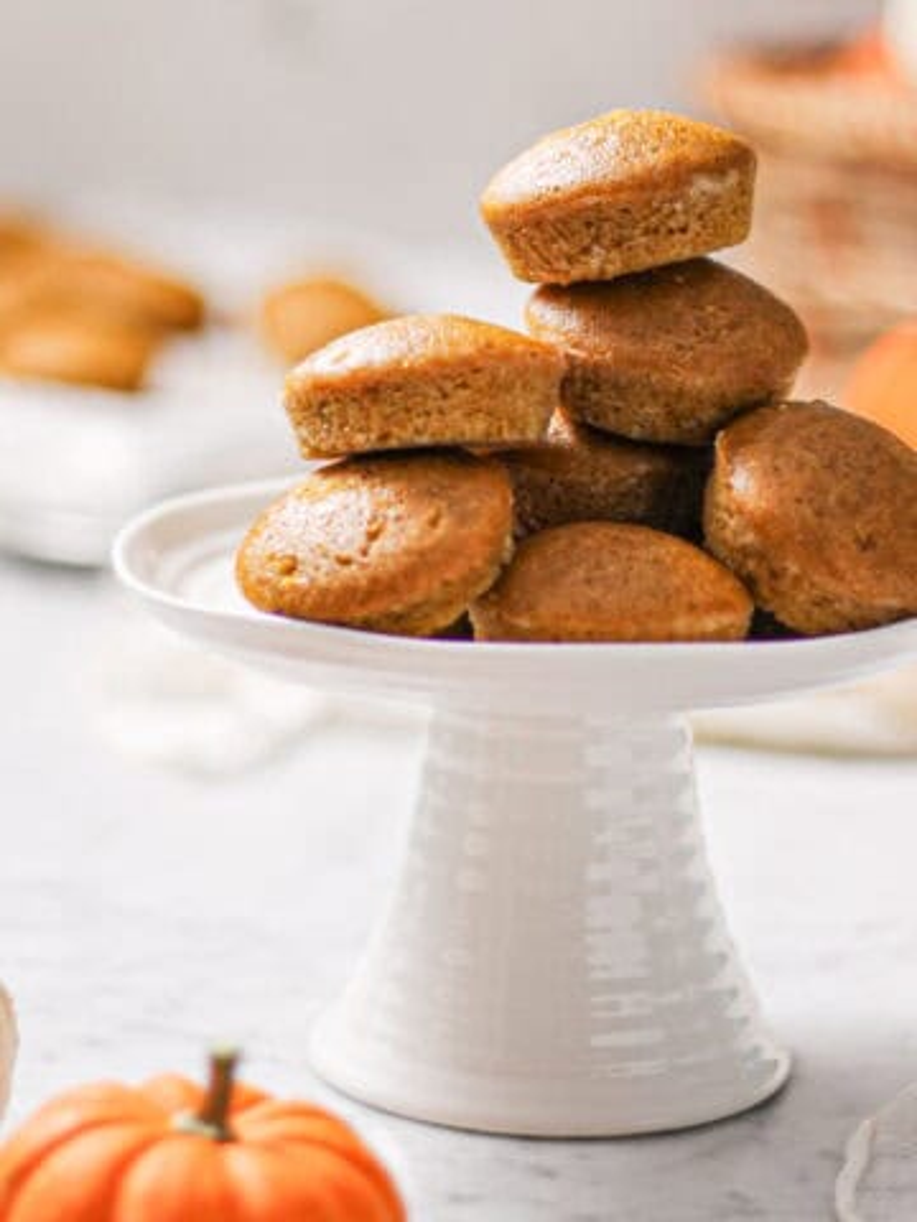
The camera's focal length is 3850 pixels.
the pumpkin stem at x=215, y=1098 depth estimate ... 82.6 cm
the cake stand pedestal base observed depth ... 97.4 cm
estimated depth of the top muffin at x=620, y=197 ... 93.7 cm
the spot at x=166, y=963 observed depth ... 108.6 cm
the spot at x=579, y=220 camera range ... 94.2 cm
direct distance the pumpkin stem at x=215, y=1098–the spot at x=579, y=220 ... 24.6 cm
depth to the spot at x=663, y=879 ... 98.3 cm
